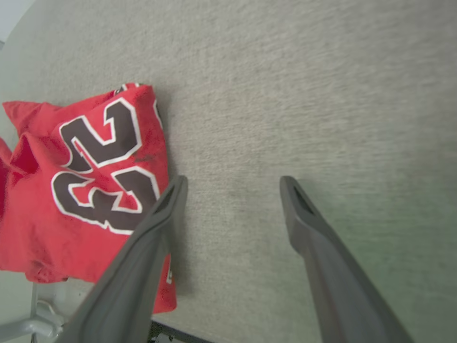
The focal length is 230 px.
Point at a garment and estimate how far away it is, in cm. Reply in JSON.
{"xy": [70, 189], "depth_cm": 15.1}
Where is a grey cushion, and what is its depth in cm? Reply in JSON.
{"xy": [363, 96], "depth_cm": 10.5}
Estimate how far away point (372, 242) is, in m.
0.102
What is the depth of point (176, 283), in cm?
15.7
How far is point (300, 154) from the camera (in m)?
0.117
